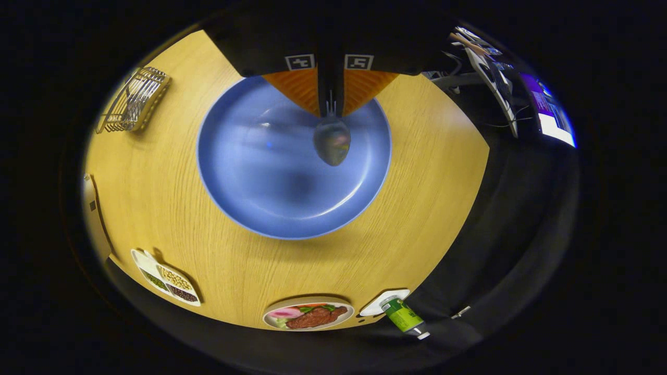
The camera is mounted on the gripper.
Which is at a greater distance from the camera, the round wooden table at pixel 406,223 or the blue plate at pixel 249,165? The round wooden table
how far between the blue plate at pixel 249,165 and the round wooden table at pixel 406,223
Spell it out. Twenty-seven centimetres
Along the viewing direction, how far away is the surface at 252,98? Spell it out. Fifteen centimetres
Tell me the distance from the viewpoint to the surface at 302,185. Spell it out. Nineteen centimetres
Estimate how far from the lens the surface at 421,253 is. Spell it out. Thirty-two centimetres
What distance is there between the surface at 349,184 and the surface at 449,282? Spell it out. Eighty-one centimetres
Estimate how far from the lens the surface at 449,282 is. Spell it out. Fifty centimetres
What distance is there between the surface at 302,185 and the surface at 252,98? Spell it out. Twelve centimetres
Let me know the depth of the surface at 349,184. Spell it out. Twenty centimetres
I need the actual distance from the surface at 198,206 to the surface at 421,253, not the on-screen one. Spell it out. Forty-four centimetres
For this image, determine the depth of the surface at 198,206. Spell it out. Sixteen centimetres
